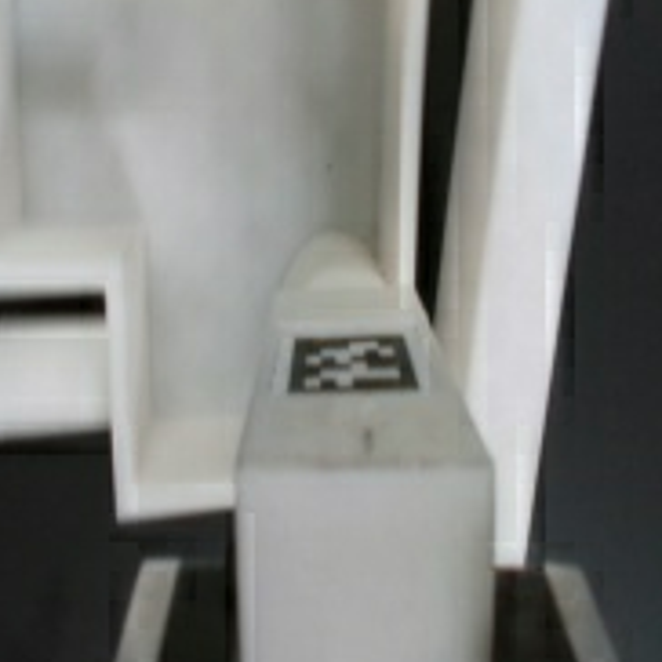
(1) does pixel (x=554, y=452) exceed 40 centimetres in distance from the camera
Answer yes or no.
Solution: no
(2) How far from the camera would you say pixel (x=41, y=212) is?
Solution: 15.4 centimetres
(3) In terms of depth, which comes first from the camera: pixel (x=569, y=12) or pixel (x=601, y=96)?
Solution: pixel (x=569, y=12)
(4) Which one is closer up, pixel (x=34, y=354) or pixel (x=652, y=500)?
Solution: pixel (x=34, y=354)
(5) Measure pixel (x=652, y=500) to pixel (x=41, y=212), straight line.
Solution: 19.1 centimetres
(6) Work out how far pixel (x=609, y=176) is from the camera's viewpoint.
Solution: 17.0 centimetres
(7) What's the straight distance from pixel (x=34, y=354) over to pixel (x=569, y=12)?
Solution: 14.5 centimetres
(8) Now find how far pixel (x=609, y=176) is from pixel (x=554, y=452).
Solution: 5.0 centimetres
